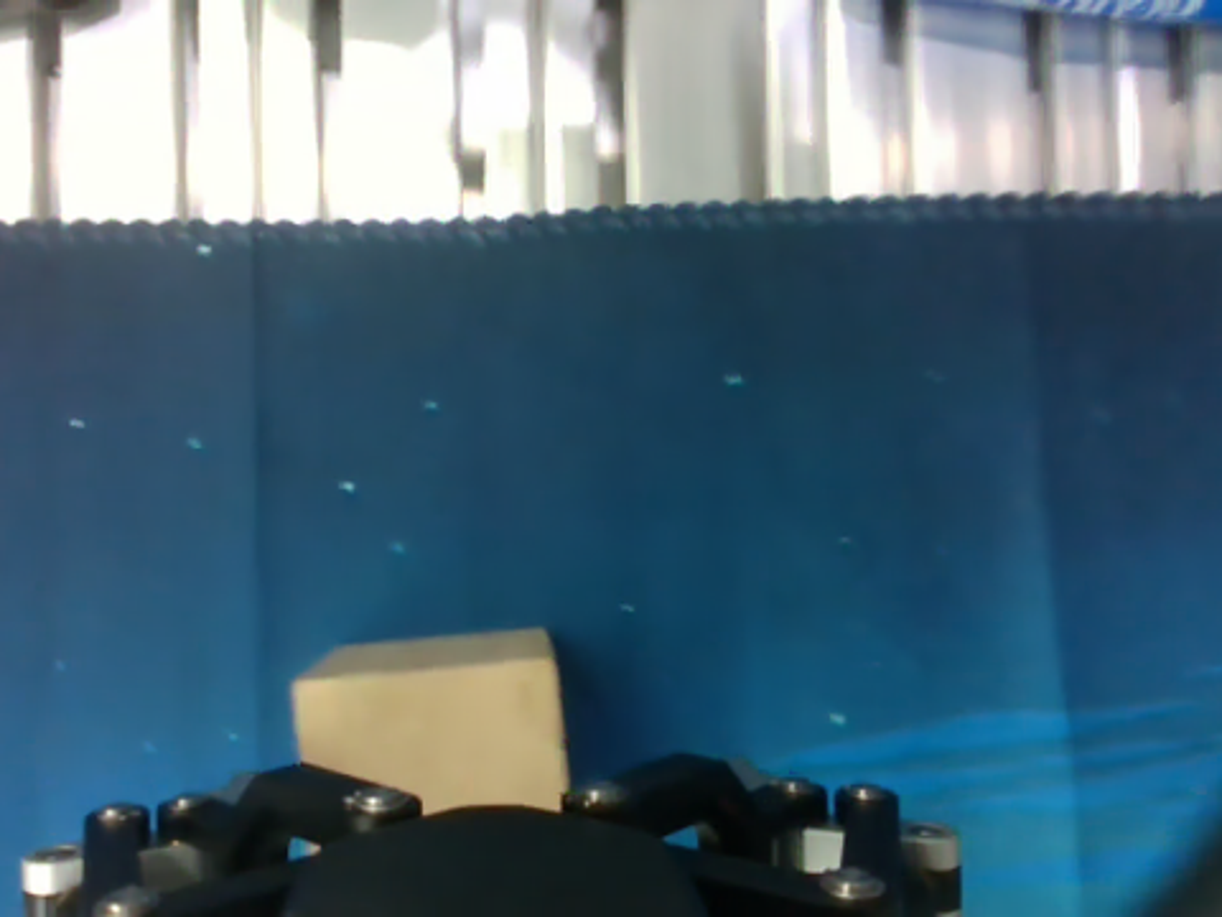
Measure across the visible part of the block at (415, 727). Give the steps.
Physical span ≈ 5.9 cm
Edge pixels: (297, 735), (561, 718)
Span in pixels = √((561 − 297)² + (735 − 718)²) = 265 px
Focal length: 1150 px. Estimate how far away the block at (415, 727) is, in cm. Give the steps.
Distance = focal length × physical span / span in pixels = 1150 × 5.9 / 265 = 25.6 cm
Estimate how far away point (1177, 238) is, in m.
0.320
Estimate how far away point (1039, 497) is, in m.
0.317
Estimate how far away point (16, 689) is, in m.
0.318
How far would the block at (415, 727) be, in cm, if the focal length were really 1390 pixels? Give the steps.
Distance = focal length × physical span / span in pixels = 1390 × 5.9 / 265 = 30.9 cm
